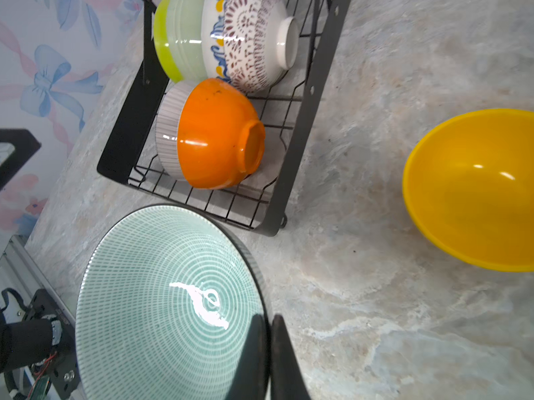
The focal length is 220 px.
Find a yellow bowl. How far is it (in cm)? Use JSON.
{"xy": [505, 190], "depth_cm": 19.3}
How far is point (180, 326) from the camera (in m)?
0.139
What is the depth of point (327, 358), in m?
0.227
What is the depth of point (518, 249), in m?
0.163
